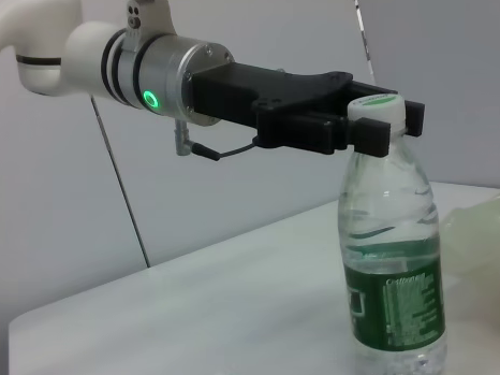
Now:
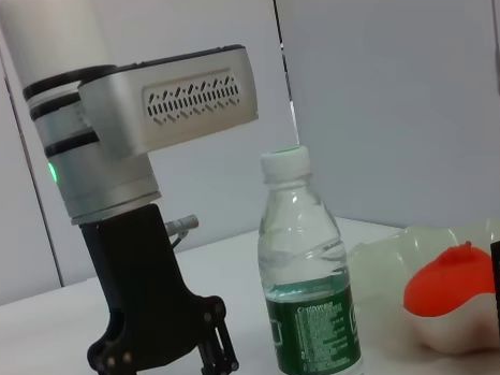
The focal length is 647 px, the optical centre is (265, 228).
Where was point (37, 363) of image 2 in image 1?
[123, 345]
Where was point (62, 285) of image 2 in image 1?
[148, 265]
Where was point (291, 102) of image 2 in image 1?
[369, 61]
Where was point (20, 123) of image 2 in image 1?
[96, 104]
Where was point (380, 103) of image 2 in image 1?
[470, 54]
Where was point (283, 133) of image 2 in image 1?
hidden
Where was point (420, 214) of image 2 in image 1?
out of view
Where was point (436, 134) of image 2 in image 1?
out of view
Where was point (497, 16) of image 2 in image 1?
out of view
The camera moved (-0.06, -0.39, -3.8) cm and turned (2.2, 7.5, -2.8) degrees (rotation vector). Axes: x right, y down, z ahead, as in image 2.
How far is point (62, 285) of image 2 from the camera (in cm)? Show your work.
In image 1: (148, 265)
Lens distortion: small
With the camera's turn undone = (148, 265) rotated by (-2.2, -7.5, 2.8) degrees = (55, 284)
Shift in x = 55 − 62 = -7 px, too small to triangulate
Depth ≈ 89.9 cm
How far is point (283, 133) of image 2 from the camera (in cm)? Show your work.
In image 1: hidden, so can't triangulate
Depth ≈ 101.8 cm
